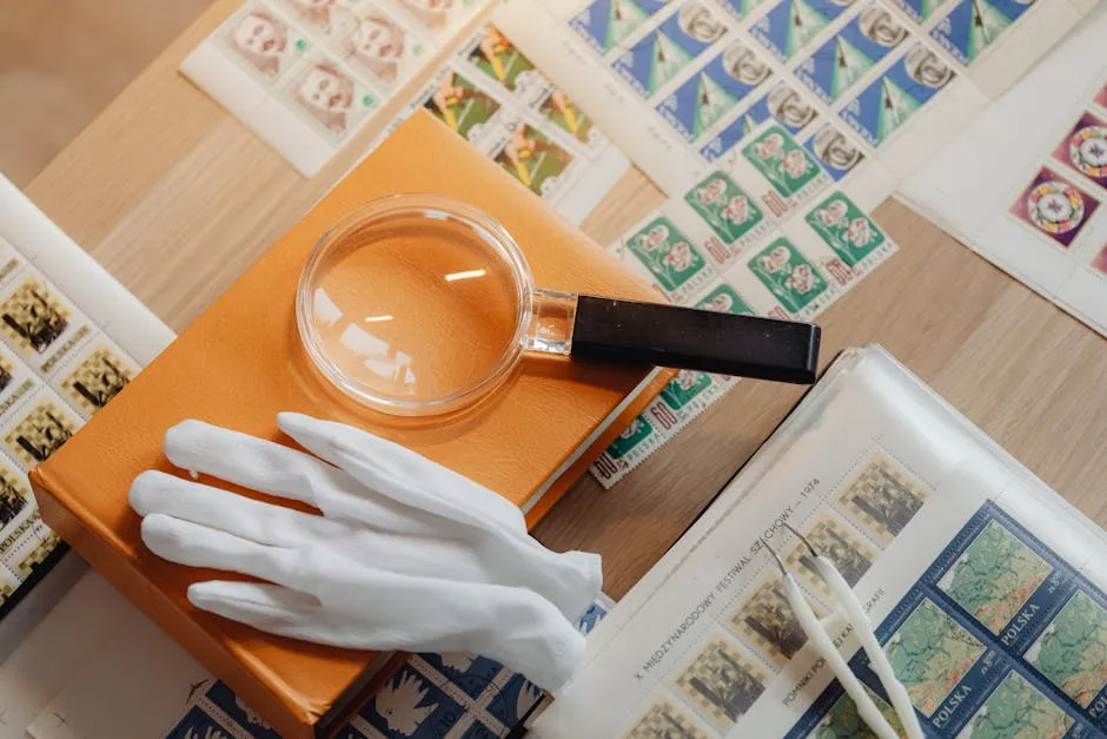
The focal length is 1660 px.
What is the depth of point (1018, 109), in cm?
82.4
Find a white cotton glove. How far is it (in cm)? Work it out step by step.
Pixel: (364, 548)
Opposite edges: (138, 477), (579, 612)
Apparent size = sqrt((579 - 138)^2 + (612 - 477)^2) = 461 px
Physical size: about 19.2 cm
Distance from the camera = focal length * physical size / apparent size = 1660 * 19.2 / 461 = 69.1 cm
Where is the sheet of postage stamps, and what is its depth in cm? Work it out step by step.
Pixel: (747, 261)
Opposite edges: (591, 469), (839, 133)
Apparent size = sqrt((839 - 591)^2 + (469 - 133)^2) = 418 px
Physical size: about 20.5 cm
Distance from the camera = focal length * physical size / apparent size = 1660 * 20.5 / 418 = 81.4 cm
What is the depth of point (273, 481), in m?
0.69
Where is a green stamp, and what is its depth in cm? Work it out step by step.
Pixel: (994, 576)
Opposite edges: (966, 609), (1023, 543)
Apparent size = sqrt((1023 - 966)^2 + (609 - 543)^2) = 87 px
Physical size: about 3.9 cm
Distance from the camera = focal length * physical size / apparent size = 1660 * 3.9 / 87 = 74.4 cm
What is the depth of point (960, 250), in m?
0.81
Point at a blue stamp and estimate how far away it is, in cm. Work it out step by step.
Pixel: (896, 94)
Opposite edges: (854, 130), (940, 58)
Apparent size = sqrt((940 - 854)^2 + (130 - 58)^2) = 112 px
Physical size: about 5.6 cm
Distance from the camera = focal length * physical size / apparent size = 1660 * 5.6 / 112 = 83.0 cm
